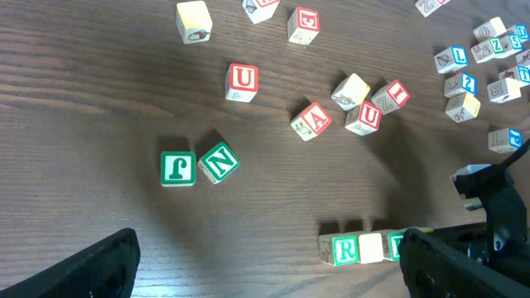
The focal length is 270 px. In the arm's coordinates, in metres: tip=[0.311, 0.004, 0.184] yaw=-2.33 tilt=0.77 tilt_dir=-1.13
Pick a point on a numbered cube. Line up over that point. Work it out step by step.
Numbered cube: at (304, 23)
Spot straight below the gripper: (203, 226)
Offset right in the picture ≈ 0.100 m
Offset up in the picture ≈ 0.239 m
Picture right, in the arm's axes = (cos(yaw), sin(yaw)) = (cos(-2.33), sin(-2.33)) = (-0.688, -0.725)
Picture up, in the arm's axes = (-sin(yaw), cos(yaw)) = (0.725, -0.688)
Move = offset right × picture right + offset up × picture up = 0.100 × (-0.688, -0.725) + 0.239 × (0.725, -0.688) = (0.104, -0.237) m
New position = tip + move = (0.311, 0.004) + (0.104, -0.237) = (0.415, -0.233) m
Length of the move = √(0.104² + (-0.237)²) = 0.259 m
Lined up before the move (within 0.02 m)? 0.259 ≥ 0.02, so no
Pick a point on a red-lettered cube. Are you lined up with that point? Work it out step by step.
Red-lettered cube: at (242, 84)
Spot straight below the gripper: (203, 226)
Offset right in the picture ≈ 0.027 m
Offset up in the picture ≈ 0.146 m
Picture right, in the arm's axes = (cos(yaw), sin(yaw)) = (cos(-2.33), sin(-2.33)) = (-0.688, -0.725)
Picture up, in the arm's axes = (-sin(yaw), cos(yaw)) = (0.725, -0.688)
Move = offset right × picture right + offset up × picture up = 0.027 × (-0.688, -0.725) + 0.146 × (0.725, -0.688) = (0.087, -0.120) m
New position = tip + move = (0.311, 0.004) + (0.087, -0.120) = (0.398, -0.116) m
Length of the move = √(0.087² + (-0.120)²) = 0.148 m
Lined up (within 0.02 m)? 0.148 ≥ 0.02, so no
